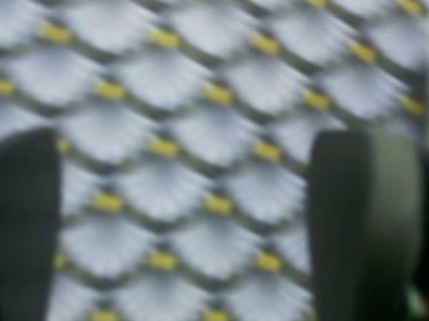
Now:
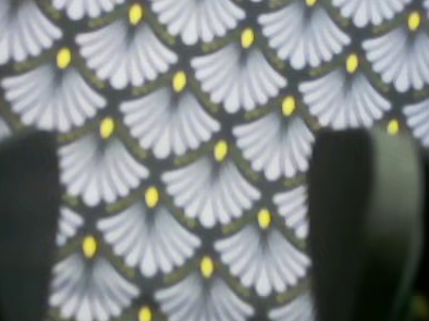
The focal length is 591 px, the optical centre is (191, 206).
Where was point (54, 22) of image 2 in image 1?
out of view
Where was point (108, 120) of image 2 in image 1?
out of view
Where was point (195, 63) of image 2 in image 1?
out of view
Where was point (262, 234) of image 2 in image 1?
out of view
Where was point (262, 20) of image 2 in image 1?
out of view
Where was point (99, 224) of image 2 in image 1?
out of view
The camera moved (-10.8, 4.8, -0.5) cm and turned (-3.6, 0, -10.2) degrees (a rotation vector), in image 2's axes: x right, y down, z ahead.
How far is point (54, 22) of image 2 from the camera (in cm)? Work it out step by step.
In image 1: out of view, so can't triangulate
Estimated depth ≈ 19.4 cm
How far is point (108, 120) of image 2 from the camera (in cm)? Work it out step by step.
In image 1: out of view, so can't triangulate
Estimated depth ≈ 19.6 cm
